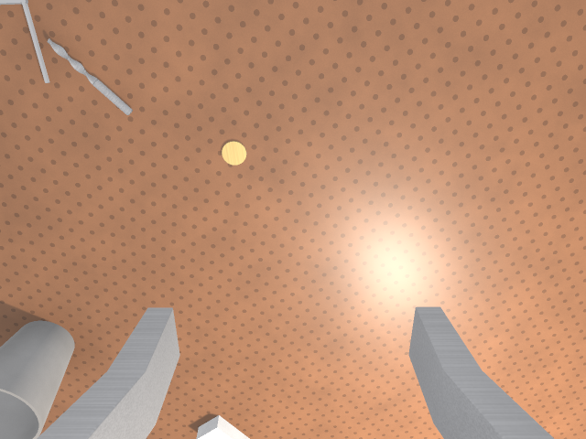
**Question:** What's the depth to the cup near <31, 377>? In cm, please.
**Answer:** 39.1 centimeters, roughly.

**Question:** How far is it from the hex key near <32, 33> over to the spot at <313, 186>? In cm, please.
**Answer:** Roughly 26.1 centimeters in a straight line.

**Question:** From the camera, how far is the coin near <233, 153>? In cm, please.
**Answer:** It's roughly 37.6 centimeters from the lens.

